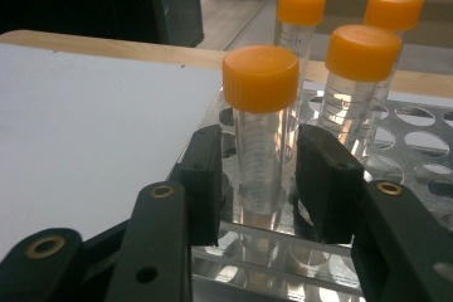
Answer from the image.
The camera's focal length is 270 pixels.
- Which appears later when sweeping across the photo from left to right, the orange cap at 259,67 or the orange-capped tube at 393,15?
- the orange-capped tube
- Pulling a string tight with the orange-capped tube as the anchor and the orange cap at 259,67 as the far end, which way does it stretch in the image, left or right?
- left
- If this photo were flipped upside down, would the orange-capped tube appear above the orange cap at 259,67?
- no
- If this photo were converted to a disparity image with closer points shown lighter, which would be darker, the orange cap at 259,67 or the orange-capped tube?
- the orange-capped tube
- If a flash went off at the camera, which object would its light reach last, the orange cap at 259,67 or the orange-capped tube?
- the orange-capped tube
